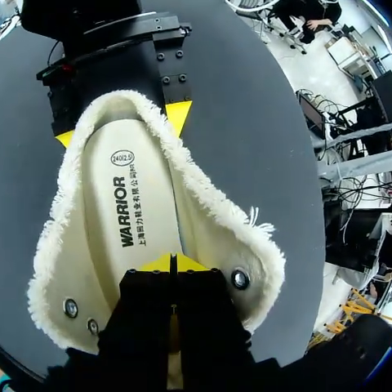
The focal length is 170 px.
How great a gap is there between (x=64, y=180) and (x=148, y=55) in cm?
16.9

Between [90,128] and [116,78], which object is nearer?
[90,128]

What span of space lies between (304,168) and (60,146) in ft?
0.89

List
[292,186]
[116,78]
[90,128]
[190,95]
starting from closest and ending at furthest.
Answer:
[90,128] < [190,95] < [116,78] < [292,186]

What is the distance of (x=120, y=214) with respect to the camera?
0.11 m

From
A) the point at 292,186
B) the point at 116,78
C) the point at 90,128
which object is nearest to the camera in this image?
the point at 90,128

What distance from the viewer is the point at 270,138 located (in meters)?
0.17

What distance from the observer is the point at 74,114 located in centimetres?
10.7

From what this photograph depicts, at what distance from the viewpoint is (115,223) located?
104mm

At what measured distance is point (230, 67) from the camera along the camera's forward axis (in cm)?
16.6

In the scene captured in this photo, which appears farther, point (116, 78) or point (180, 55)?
point (116, 78)

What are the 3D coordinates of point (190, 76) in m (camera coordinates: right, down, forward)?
(-0.003, -0.128, 0.153)

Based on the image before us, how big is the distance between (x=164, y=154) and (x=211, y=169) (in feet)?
0.18

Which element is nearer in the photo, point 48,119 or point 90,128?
point 90,128

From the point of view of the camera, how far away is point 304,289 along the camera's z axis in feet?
0.61

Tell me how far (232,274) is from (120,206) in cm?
8.1

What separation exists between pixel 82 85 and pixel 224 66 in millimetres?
166

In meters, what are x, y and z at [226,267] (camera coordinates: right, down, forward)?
(0.017, 0.039, 0.088)

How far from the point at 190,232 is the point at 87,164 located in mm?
84

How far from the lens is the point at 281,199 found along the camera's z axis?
0.17 meters

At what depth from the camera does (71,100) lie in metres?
0.10

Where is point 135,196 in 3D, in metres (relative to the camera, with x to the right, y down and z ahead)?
(-0.040, 0.000, 0.110)

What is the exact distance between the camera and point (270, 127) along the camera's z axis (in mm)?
173
